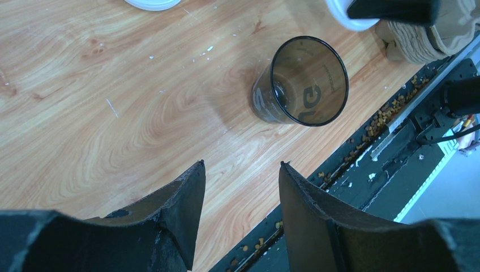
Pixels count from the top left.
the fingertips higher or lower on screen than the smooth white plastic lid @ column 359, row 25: lower
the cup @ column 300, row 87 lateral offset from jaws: 7 cm right
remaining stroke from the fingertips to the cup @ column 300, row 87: 16 cm
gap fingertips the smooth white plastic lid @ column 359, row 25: 21 cm
